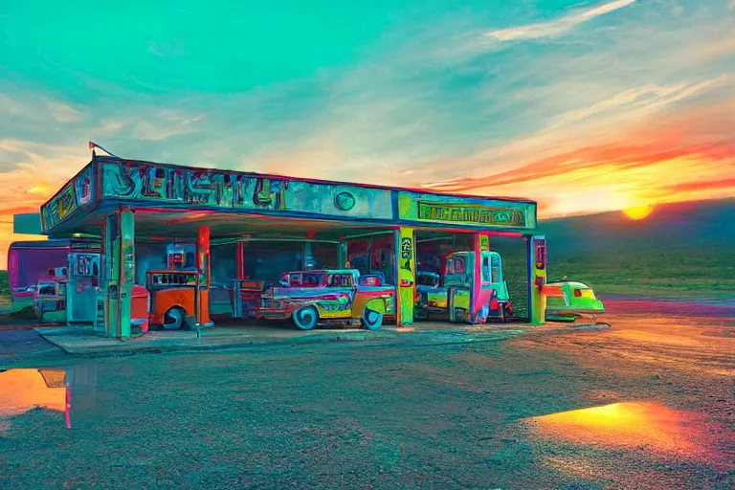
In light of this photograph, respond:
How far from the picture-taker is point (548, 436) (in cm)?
614

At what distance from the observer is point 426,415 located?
276 inches

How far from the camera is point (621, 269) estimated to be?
78.0 metres

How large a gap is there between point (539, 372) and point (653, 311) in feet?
62.1

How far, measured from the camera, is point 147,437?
19.7ft

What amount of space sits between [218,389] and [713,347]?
11.5 metres

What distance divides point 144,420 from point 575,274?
73846mm

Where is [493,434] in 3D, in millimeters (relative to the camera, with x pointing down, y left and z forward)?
(2047, -1363, 6234)

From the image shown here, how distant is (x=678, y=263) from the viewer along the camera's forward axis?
79750 mm

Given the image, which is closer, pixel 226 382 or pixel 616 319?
pixel 226 382

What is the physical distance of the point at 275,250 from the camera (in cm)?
2300

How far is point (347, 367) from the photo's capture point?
10602mm

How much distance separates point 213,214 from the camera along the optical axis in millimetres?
15180

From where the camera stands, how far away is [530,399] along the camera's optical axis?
26.0 ft

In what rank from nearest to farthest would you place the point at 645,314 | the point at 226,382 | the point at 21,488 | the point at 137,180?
the point at 21,488
the point at 226,382
the point at 137,180
the point at 645,314

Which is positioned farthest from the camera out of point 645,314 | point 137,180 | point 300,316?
point 645,314

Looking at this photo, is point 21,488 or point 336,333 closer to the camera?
point 21,488

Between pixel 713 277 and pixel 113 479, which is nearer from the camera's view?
pixel 113 479

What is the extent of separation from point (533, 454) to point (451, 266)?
14391mm

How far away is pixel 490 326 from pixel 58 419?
45.6ft

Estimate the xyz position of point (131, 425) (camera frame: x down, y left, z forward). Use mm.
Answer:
(2035, 2662, 6496)

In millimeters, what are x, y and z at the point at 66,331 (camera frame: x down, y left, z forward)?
(2444, 8495, 16250)

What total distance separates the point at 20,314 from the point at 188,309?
10.6m
